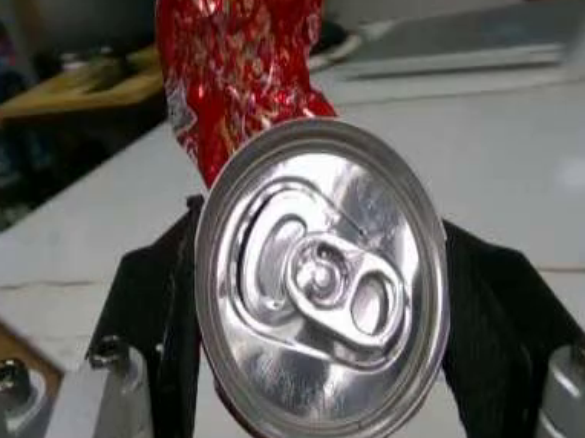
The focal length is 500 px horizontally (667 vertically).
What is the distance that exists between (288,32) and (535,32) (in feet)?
1.881

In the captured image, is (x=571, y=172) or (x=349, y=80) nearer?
(x=571, y=172)

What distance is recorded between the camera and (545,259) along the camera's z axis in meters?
0.346

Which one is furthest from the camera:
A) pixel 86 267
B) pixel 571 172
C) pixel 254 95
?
pixel 86 267

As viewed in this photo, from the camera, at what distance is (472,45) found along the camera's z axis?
0.660 metres

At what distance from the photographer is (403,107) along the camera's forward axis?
61.8 centimetres

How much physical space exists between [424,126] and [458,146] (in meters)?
0.063

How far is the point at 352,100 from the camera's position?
68.7cm

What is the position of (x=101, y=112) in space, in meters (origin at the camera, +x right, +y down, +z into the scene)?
(-0.578, -0.242, 1.471)

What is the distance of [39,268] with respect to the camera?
1.848 ft

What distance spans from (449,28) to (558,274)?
1.609ft

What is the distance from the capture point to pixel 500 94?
1.865 ft

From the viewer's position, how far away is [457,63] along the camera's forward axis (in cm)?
65.3

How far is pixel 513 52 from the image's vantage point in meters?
0.606

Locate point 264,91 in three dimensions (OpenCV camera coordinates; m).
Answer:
(-0.009, -0.029, 0.152)

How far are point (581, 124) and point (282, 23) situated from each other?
0.412m

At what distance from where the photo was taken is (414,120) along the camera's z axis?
0.582 meters

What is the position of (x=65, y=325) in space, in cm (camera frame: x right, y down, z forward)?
(-21.5, 7.5, 45.1)

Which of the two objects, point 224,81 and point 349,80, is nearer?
point 224,81

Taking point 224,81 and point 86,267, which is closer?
point 224,81

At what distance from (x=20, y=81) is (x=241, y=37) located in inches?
110.81

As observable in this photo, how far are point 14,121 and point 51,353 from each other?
162.9 cm

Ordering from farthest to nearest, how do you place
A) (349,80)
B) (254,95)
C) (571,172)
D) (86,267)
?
1. (349,80)
2. (86,267)
3. (571,172)
4. (254,95)
